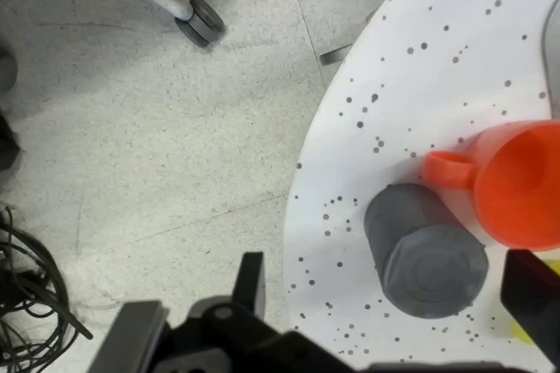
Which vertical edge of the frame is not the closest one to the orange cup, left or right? Left
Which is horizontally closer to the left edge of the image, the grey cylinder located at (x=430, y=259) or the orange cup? The grey cylinder
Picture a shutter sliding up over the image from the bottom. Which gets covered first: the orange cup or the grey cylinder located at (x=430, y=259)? The grey cylinder
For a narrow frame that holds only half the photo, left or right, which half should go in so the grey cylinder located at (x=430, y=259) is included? Right
